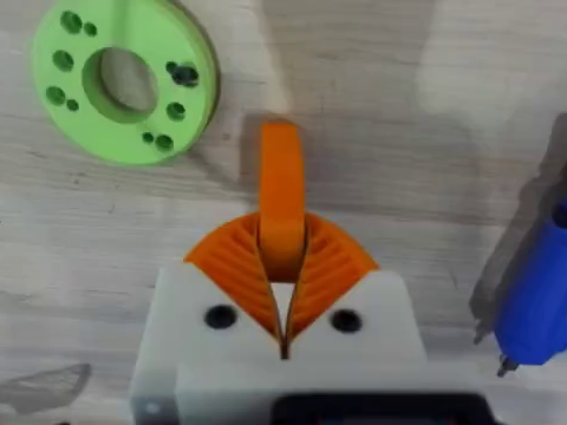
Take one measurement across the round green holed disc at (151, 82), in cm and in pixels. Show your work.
Real size: about 8.9 cm
Opposite edges: (36, 82), (216, 82)
Size in pixels = 216 - 36 = 180 px
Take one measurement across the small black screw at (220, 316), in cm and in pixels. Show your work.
Real size: about 1.1 cm
Opposite edges: (204, 316), (236, 316)
Size in pixels = 236 - 204 = 32 px
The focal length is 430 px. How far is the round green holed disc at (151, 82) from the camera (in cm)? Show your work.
Depth = focal length * real size / size in pixels = 430 * 8.9 / 180 = 21.3 cm
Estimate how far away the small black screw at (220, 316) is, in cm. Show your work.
Depth = focal length * real size / size in pixels = 430 * 1.1 / 32 = 14.8 cm
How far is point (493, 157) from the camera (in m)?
0.24
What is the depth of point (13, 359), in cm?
35.4
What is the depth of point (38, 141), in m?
0.25
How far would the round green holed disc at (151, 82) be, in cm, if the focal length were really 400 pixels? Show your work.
Depth = focal length * real size / size in pixels = 400 * 8.9 / 180 = 19.8 cm
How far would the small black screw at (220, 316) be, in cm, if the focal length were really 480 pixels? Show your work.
Depth = focal length * real size / size in pixels = 480 * 1.1 / 32 = 16.5 cm
